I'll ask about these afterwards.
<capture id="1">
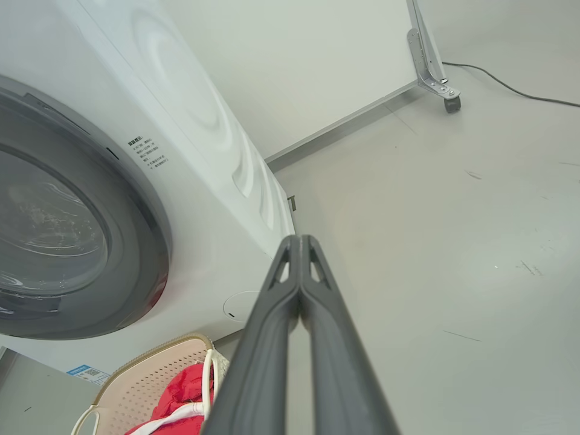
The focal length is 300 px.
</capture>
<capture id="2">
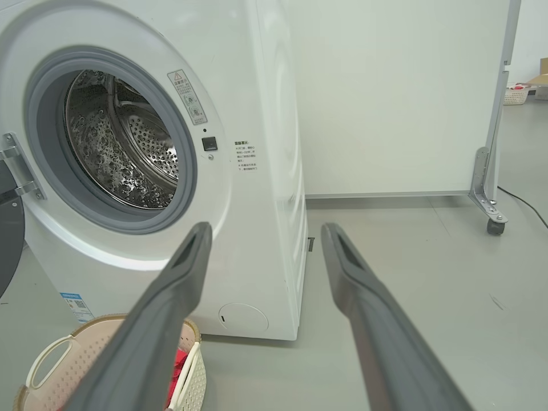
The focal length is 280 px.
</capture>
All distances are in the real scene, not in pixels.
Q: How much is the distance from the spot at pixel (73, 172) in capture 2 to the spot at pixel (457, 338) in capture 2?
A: 35.7 inches
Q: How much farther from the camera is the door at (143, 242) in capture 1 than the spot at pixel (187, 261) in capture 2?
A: 13.7 inches
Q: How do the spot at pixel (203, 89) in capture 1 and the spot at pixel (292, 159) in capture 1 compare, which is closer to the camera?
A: The spot at pixel (203, 89) in capture 1
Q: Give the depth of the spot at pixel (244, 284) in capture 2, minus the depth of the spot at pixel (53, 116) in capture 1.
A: 8.5 inches
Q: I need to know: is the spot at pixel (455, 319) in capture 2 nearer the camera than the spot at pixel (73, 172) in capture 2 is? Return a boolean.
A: False
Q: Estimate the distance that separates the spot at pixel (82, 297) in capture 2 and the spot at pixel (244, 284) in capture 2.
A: 18.0 inches
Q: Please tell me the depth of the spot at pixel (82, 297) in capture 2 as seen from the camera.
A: 26.3 inches
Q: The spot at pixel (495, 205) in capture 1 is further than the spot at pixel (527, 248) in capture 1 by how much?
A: 4.0 inches
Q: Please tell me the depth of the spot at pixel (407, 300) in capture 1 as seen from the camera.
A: 22.6 inches
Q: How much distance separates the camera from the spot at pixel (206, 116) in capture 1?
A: 24.6 inches
